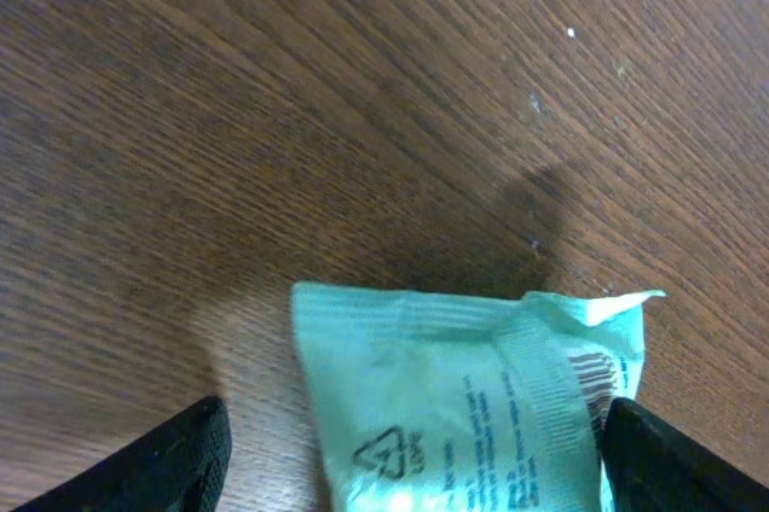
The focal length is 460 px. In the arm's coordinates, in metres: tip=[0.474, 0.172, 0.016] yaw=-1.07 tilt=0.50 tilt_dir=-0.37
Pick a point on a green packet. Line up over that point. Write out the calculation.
Green packet: at (466, 384)
Where the gripper would land: (409, 423)
Gap right in the image ≈ 0.010 m
Gap up in the image ≈ 0.009 m
Image right, in the arm's axes = (cos(yaw), sin(yaw)) = (cos(-1.07), sin(-1.07)) = (0.480, -0.877)
Image up, in the arm's axes = (-sin(yaw), cos(yaw)) = (0.877, 0.480)
Move = gap right × image right + gap up × image up = 0.010 × (0.480, -0.877) + 0.009 × (0.877, 0.480) = (0.013, -0.004) m
Goal = tip + move = (0.474, 0.172) + (0.013, -0.004) = (0.487, 0.168) m
Length of the move = √(0.013² + (-0.004)²) = 0.014 m
Lined up before the move (within 0.02 m)? 0.014 < 0.02, so yes
